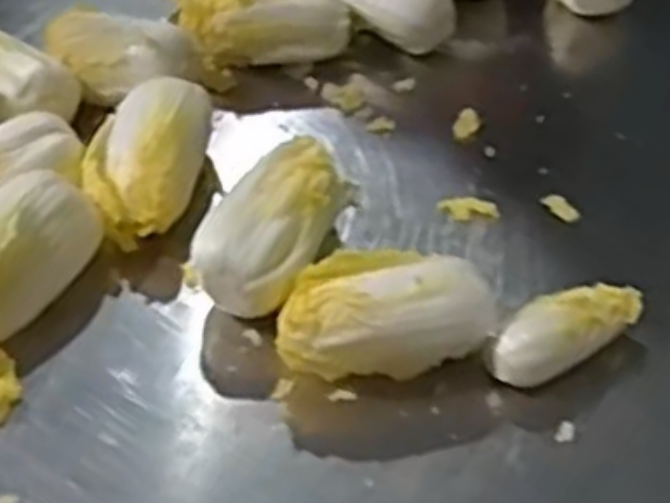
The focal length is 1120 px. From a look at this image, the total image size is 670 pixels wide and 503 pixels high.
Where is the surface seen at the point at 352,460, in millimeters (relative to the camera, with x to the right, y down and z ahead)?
(12, 134, 710)

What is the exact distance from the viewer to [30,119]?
853 mm

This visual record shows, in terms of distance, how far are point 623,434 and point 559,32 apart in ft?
1.583

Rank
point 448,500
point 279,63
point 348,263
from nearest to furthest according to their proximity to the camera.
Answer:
point 448,500
point 348,263
point 279,63

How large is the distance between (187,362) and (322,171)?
165mm

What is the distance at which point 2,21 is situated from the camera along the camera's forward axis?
3.495 ft

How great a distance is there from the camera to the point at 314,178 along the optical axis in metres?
0.795

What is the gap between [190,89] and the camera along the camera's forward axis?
86.8 cm

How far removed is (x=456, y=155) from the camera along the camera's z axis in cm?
92.5

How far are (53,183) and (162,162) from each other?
0.254ft

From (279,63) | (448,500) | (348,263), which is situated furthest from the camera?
(279,63)

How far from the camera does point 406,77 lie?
38.63 inches

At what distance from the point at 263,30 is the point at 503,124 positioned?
8.56 inches

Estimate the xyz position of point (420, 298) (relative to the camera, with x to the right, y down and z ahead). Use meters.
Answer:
(0.056, 0.031, 0.725)

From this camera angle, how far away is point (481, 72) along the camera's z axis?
0.979 m

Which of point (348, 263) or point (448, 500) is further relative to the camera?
point (348, 263)

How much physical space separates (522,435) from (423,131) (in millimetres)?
315

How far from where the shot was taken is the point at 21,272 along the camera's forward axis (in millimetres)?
764

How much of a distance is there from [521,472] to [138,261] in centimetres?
32.3

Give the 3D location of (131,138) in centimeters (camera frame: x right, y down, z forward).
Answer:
(-15.0, -8.3, 84.3)

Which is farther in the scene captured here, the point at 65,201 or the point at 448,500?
the point at 65,201

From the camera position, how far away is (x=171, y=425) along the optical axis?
0.723 m
